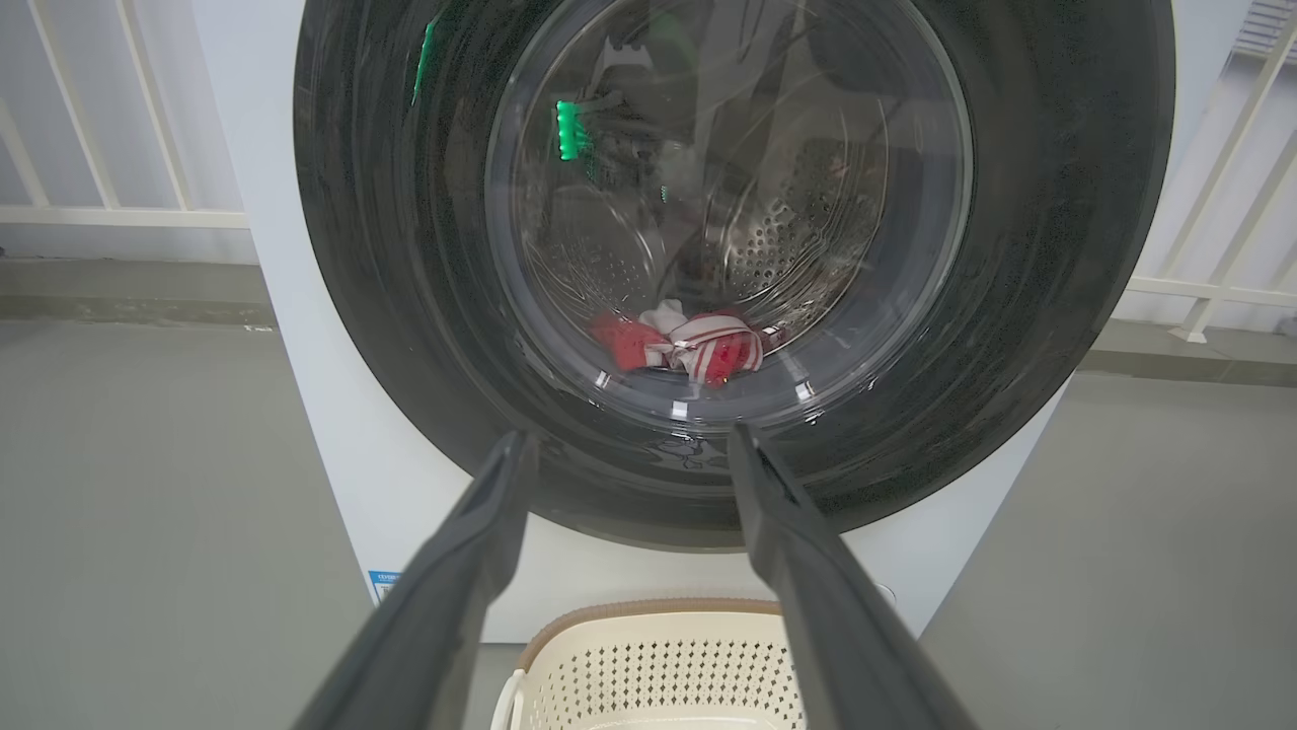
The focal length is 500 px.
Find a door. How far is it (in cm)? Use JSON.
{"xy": [1055, 254], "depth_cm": 26.9}
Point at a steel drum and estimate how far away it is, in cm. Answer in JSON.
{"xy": [773, 249], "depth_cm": 37.2}
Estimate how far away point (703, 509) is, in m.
0.352
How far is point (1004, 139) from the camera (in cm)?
25.0
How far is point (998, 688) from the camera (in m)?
0.491
